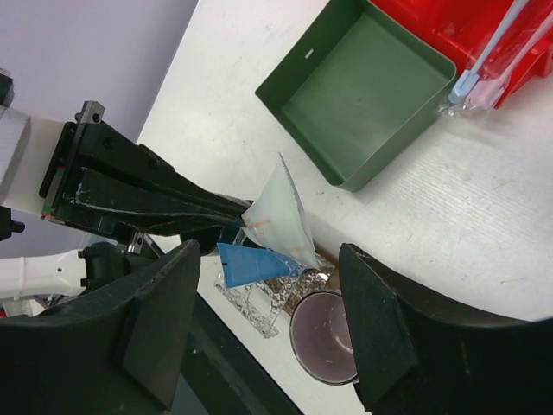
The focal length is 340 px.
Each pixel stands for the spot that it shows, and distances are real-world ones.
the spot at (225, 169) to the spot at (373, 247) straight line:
292 mm.
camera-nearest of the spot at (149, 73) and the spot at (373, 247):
The spot at (373, 247).
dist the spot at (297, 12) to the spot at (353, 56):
143 mm.
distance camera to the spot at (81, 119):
212 mm.
